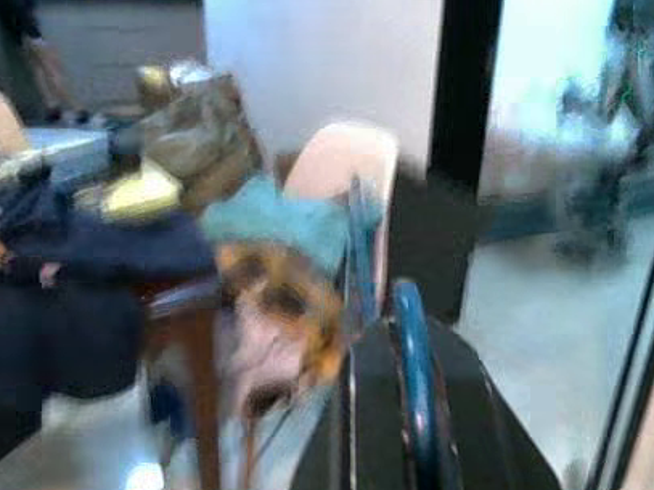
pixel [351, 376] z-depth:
8.8 centimeters
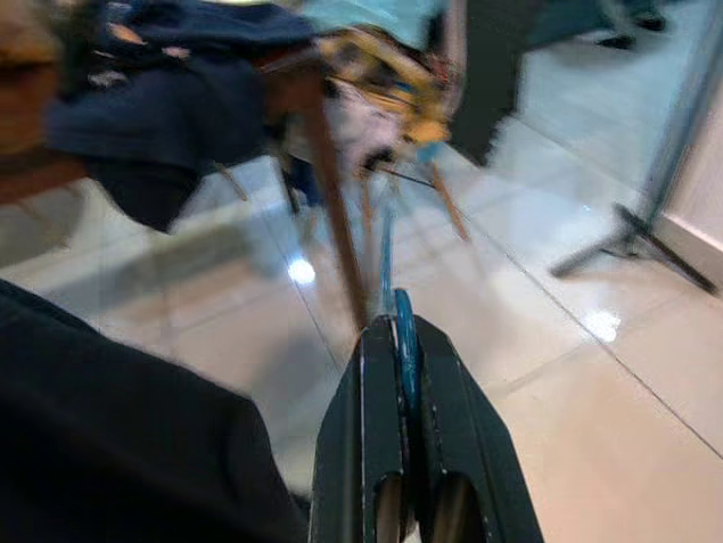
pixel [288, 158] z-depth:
91.7 centimeters
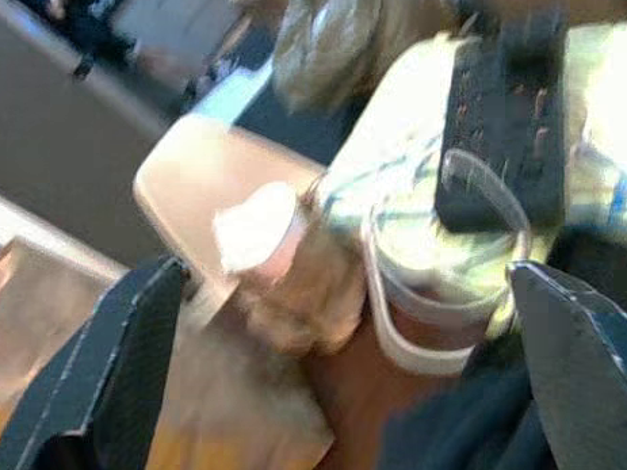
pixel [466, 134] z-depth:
44.5 centimeters
